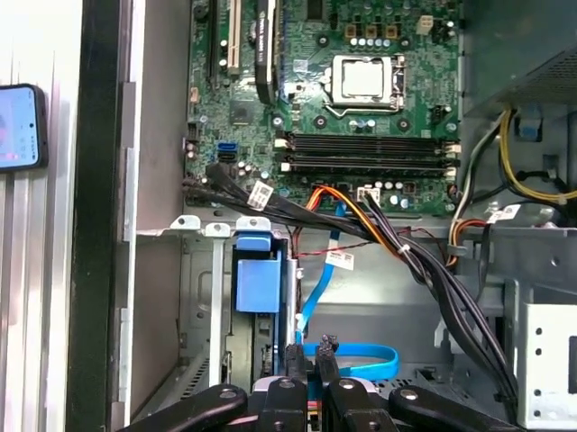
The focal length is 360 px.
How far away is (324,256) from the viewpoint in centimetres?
33.3

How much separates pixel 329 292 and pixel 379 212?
10.2cm

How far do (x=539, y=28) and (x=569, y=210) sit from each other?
5.98 inches

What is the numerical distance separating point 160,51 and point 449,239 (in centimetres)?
27.1

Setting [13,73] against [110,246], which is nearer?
[110,246]

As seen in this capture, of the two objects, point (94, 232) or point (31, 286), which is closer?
point (94, 232)

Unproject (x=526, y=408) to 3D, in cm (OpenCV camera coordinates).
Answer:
(11.6, 9.1, 17.2)

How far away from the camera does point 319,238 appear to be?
1.077 ft

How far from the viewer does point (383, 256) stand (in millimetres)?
336

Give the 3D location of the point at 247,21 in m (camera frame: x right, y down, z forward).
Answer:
(-0.036, -0.180, 0.319)

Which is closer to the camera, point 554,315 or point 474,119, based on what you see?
point 554,315

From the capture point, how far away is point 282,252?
189 millimetres

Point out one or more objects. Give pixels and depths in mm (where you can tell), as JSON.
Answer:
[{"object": "phone", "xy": [21, 127], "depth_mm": 324}, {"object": "blue data cable", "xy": [382, 369]}]

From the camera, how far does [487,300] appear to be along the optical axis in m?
0.318

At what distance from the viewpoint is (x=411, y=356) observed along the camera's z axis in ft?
1.089

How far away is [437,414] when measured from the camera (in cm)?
10.0

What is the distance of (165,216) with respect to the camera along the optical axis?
27.3cm

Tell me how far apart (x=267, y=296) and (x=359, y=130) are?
7.80 inches
